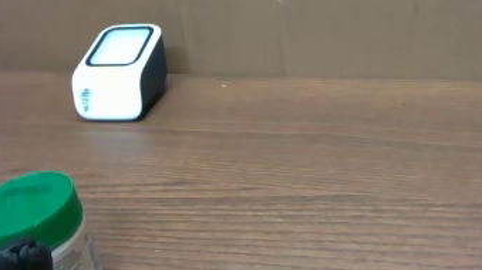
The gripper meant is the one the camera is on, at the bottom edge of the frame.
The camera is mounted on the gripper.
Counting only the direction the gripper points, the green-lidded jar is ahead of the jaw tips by 6.2 inches.
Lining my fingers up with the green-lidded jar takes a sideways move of 6.3 inches left.
